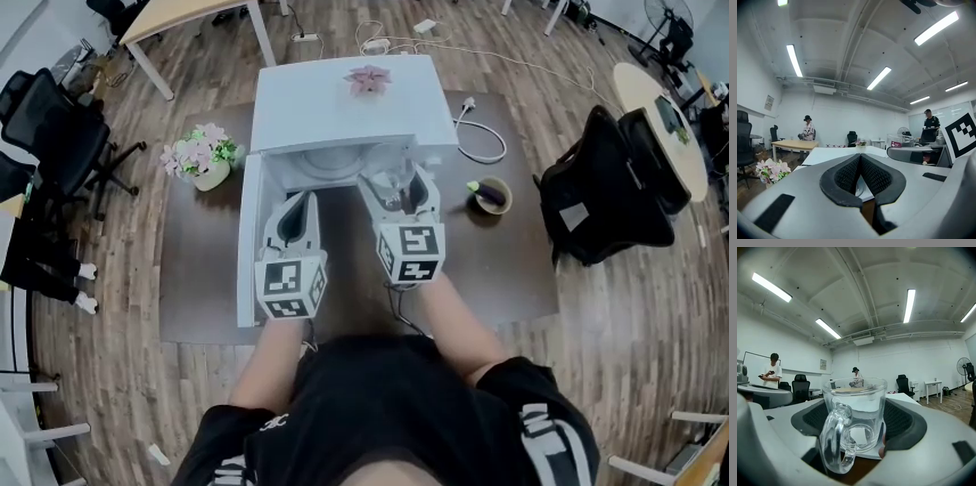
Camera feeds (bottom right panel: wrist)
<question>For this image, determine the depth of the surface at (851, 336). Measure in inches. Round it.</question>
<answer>127 in</answer>
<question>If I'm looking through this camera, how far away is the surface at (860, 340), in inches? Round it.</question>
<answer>130 in</answer>
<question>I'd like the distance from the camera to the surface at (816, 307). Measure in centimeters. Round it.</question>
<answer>183 cm</answer>
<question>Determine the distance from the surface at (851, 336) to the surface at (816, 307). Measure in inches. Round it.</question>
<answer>75 in</answer>
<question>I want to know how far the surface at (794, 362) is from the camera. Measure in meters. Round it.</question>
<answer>2.37 m</answer>
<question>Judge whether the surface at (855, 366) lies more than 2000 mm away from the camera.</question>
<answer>yep</answer>
